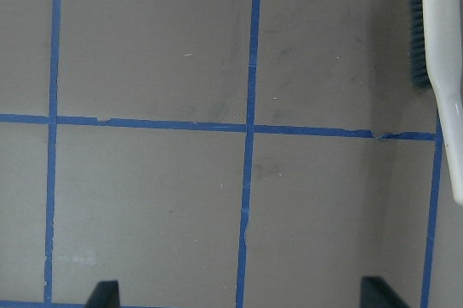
**Question:** Report the horizontal and vertical correction that brings the gripper in line with the white brush at pixel (447, 69). (Unit: mm) Answer in JSON. Count right and down as positive.
**Answer:** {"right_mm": 249, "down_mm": -113}

